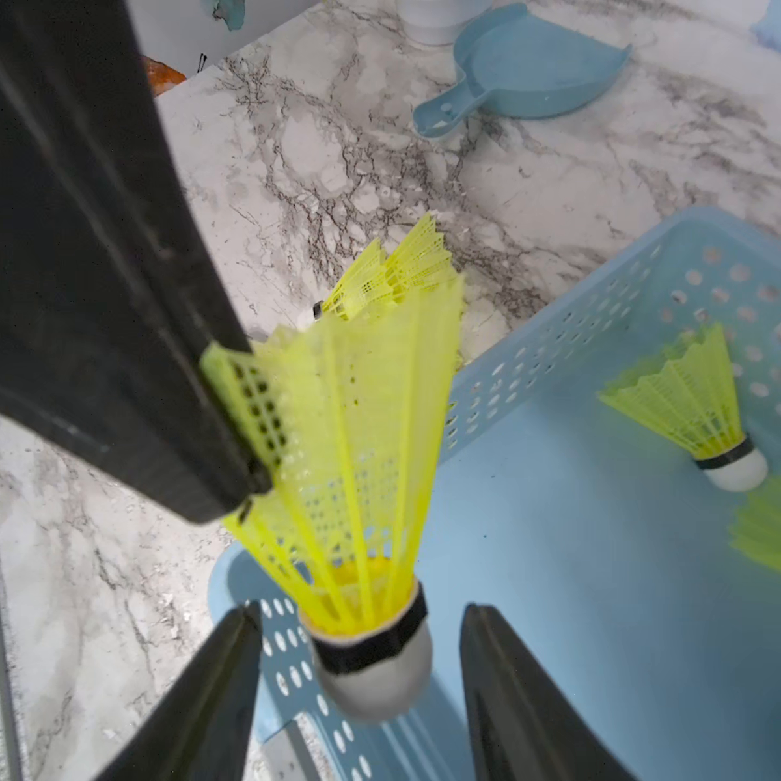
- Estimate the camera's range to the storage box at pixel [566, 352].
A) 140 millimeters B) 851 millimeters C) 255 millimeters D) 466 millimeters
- C
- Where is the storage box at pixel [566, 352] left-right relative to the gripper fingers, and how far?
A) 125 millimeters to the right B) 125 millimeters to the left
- A
